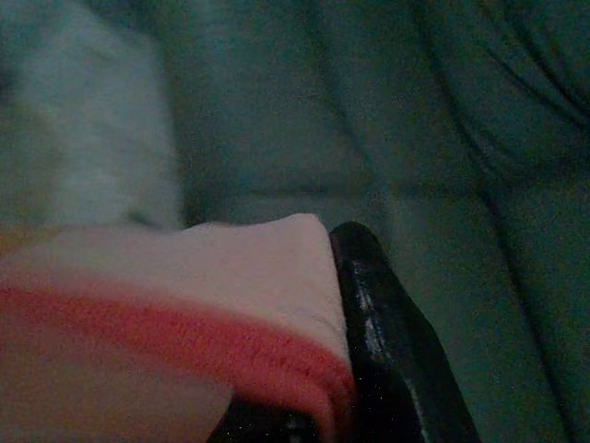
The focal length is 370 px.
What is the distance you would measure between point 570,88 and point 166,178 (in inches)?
30.48

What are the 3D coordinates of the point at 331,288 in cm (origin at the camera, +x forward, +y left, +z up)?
(6.7, -0.7, -1.3)

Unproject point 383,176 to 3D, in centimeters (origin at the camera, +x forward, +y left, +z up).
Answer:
(53.2, -13.1, 5.6)

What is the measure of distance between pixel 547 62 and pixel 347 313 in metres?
0.731

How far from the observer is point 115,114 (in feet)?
2.683

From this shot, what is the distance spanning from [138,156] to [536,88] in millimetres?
780

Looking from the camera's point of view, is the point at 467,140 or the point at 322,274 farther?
the point at 467,140

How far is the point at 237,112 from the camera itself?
1.446 feet

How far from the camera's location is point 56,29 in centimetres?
81.9

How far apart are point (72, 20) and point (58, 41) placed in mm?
59

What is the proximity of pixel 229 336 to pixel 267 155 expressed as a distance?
38.0 centimetres

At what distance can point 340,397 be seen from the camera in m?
0.055

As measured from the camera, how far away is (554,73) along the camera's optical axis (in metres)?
0.601

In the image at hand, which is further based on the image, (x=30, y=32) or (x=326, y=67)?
(x=30, y=32)

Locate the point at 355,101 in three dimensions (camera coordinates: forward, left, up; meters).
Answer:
(0.548, -0.092, 0.170)

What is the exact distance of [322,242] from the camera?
79mm

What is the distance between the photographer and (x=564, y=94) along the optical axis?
0.603 meters

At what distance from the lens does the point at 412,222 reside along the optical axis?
535mm

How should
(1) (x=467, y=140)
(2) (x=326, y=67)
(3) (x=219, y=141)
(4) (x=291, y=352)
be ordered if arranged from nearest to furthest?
(4) (x=291, y=352) → (3) (x=219, y=141) → (2) (x=326, y=67) → (1) (x=467, y=140)

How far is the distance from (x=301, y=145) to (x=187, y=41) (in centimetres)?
20.6

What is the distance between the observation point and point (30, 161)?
777 mm

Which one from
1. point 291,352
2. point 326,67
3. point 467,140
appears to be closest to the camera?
point 291,352

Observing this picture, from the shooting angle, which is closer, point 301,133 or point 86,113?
point 301,133
